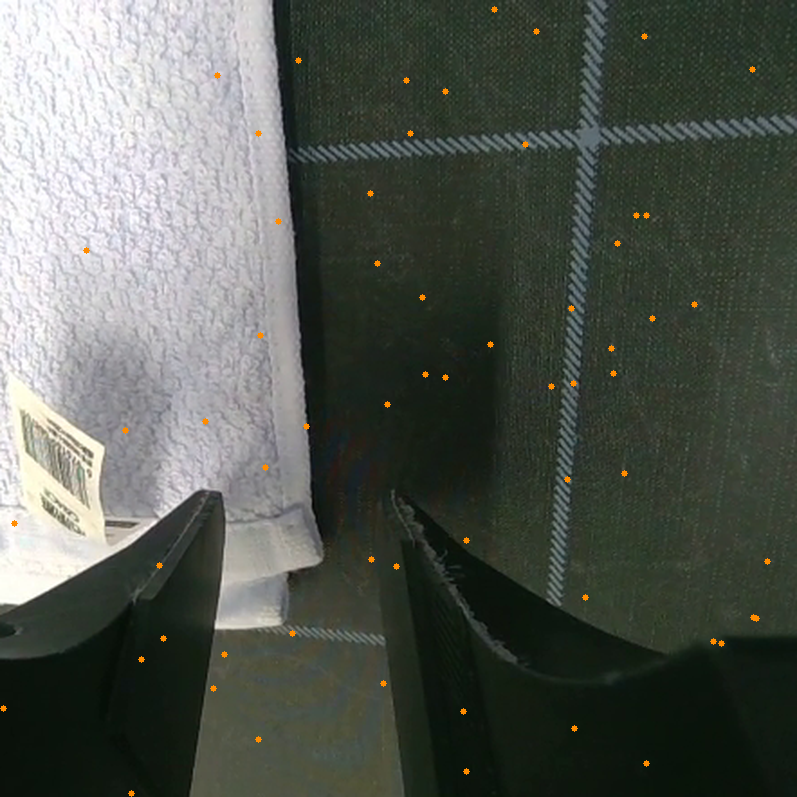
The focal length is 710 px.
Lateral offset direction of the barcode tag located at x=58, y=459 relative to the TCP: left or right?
left
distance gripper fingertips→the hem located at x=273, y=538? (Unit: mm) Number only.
13
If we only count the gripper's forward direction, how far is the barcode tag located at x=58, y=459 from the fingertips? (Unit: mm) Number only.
13
